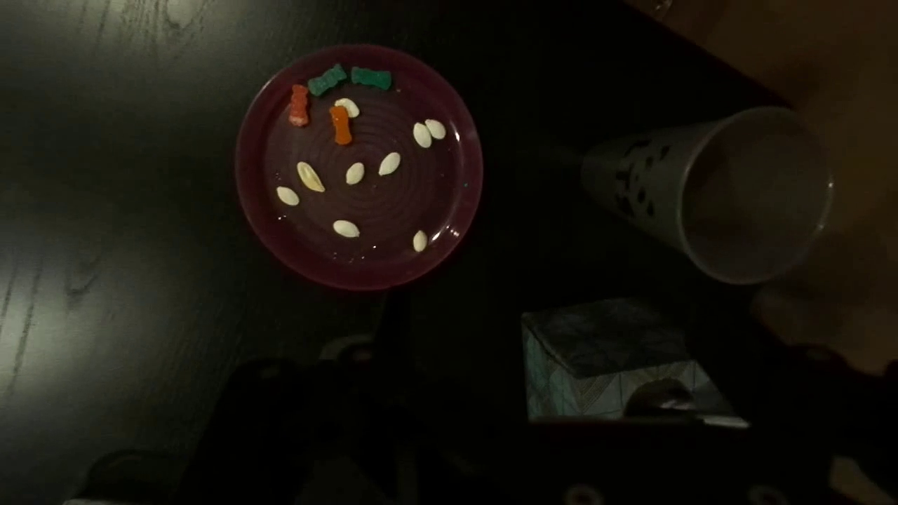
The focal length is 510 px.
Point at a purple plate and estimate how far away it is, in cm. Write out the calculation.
Location: (403, 202)
Opposite edges: (236, 167), (482, 167)
Apparent size = 482 - 236 = 246 px
Physical size ~ 18.8 cm
Depth = focal length * physical size / apparent size = 510 * 18.8 / 246 = 39.0 cm
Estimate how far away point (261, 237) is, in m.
0.39
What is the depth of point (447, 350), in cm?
46.6
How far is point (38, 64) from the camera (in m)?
0.37
